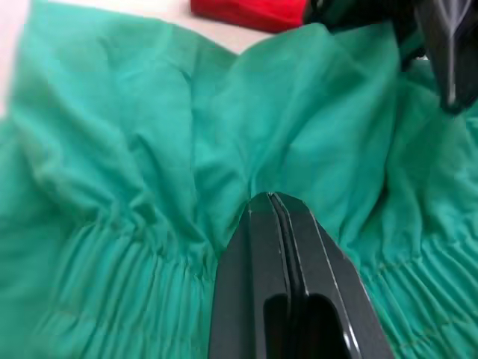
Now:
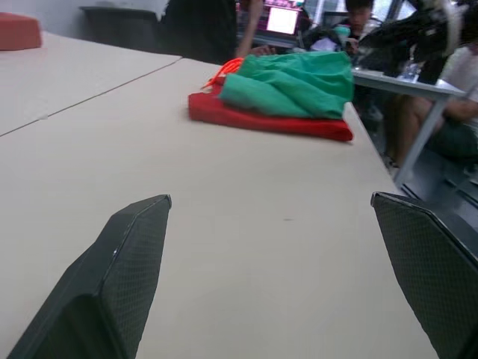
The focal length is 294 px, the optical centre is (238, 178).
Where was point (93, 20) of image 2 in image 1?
out of view
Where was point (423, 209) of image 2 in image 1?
on the gripper
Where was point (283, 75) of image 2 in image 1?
out of view
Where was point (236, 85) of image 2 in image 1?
out of view
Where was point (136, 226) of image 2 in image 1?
on the gripper
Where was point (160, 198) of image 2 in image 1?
on the gripper
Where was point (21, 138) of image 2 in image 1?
out of view
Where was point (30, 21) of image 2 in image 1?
out of view
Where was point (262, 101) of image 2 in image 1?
out of view
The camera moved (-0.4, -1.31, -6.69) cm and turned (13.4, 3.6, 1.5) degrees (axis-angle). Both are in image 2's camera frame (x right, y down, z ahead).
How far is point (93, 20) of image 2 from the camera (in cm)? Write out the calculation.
Match in image 1: out of view, so can't triangulate
Depth ≈ 89.7 cm
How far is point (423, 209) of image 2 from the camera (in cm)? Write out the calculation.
Match in image 1: it moves with the camera, so can't triangulate
Depth ≈ 7.5 cm
